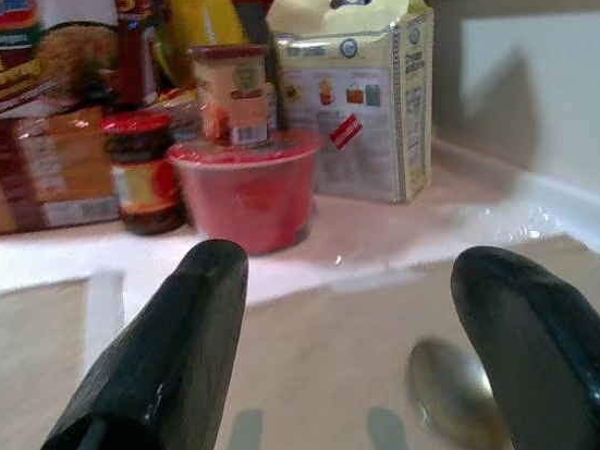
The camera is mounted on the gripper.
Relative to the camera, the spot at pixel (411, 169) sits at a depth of 457 mm.
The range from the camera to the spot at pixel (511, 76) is 431 mm.
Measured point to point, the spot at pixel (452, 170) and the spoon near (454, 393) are 368 mm apart.
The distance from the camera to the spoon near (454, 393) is 209 mm.
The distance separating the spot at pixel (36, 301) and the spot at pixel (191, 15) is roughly 297 mm.
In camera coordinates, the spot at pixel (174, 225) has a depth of 440 mm.
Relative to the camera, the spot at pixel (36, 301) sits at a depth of 332 mm.
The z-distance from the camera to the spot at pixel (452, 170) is 526 mm.
